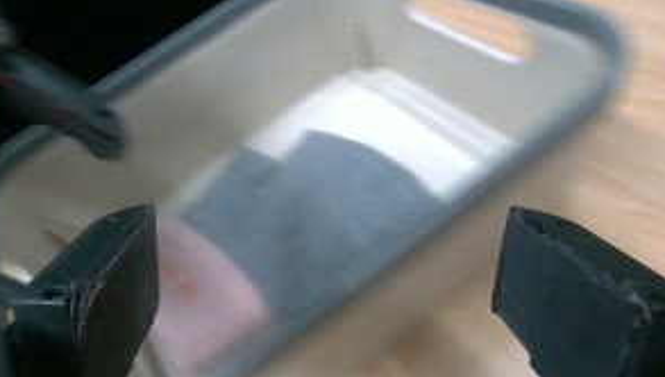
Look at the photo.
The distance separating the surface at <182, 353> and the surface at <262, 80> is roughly 184 millimeters.
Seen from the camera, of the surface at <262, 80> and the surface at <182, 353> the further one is the surface at <262, 80>.
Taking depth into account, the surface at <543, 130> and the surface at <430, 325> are 102 millimeters apart.
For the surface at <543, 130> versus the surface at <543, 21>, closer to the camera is the surface at <543, 130>.
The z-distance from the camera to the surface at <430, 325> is 232 millimeters.
